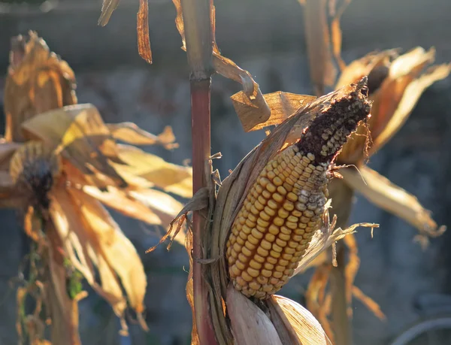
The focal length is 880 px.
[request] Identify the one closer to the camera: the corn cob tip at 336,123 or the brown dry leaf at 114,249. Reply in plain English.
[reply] Of the corn cob tip at 336,123 and the brown dry leaf at 114,249, the shallower in depth is the corn cob tip.
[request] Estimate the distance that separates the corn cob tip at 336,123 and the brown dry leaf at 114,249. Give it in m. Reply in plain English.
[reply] A straight line from the corn cob tip at 336,123 to the brown dry leaf at 114,249 would be 0.425 m long.
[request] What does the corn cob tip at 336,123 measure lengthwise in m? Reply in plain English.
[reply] The estimate for the length of the corn cob tip at 336,123 is 0.055 m.
